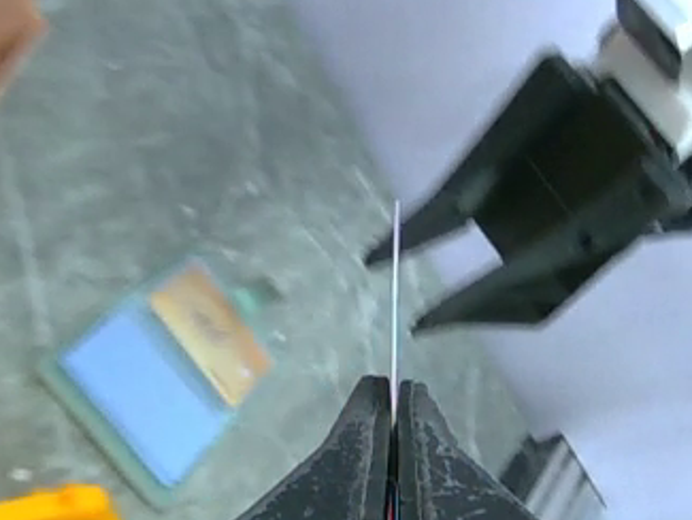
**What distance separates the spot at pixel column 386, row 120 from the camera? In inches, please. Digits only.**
33.5

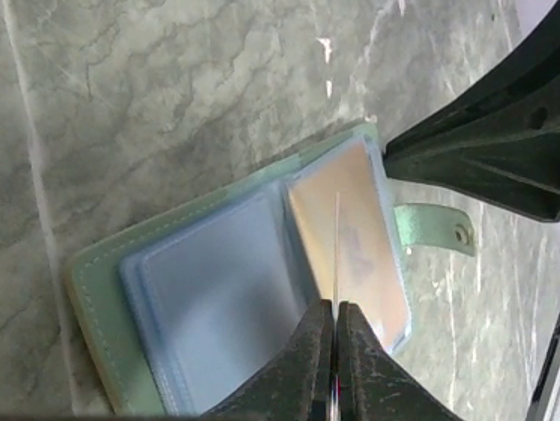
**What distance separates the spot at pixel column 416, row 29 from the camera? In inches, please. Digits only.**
12.0

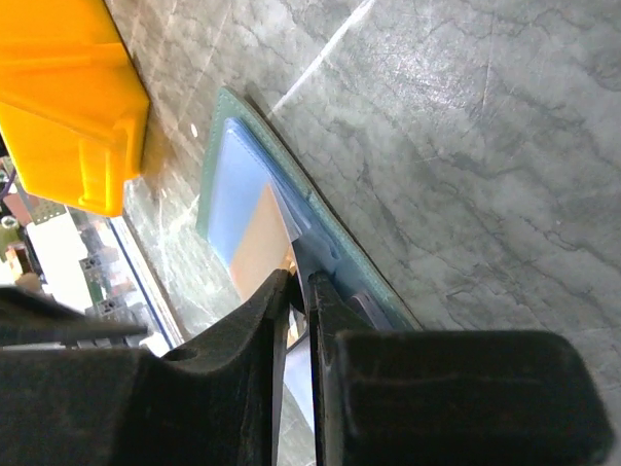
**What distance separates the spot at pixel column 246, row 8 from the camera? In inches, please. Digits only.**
5.5

